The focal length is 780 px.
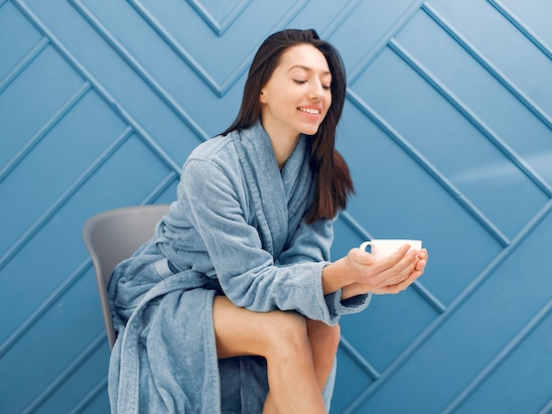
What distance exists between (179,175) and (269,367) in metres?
0.88

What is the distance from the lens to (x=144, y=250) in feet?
6.13

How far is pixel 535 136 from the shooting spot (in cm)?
238

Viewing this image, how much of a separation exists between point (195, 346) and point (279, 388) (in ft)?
0.67

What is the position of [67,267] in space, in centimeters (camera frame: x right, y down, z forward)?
(-61, 18, 228)

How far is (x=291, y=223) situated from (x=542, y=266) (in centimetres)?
96

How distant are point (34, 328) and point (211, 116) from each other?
81 cm

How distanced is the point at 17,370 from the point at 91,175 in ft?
1.99

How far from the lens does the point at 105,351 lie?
2305 millimetres

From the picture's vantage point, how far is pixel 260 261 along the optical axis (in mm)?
1659

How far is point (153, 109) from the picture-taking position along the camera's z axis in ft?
7.49

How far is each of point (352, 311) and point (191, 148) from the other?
0.85 meters

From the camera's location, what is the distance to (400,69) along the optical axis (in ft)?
7.67

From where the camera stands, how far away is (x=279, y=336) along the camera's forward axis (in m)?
1.57

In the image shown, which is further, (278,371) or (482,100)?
(482,100)

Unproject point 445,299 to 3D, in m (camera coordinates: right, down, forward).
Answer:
(0.51, 0.28, 2.38)

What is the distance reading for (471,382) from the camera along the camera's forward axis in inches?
94.1

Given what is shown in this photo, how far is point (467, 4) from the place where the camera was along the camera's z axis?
7.71ft

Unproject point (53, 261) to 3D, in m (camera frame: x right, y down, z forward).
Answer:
(-0.65, 0.16, 2.27)

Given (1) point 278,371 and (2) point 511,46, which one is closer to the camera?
(1) point 278,371
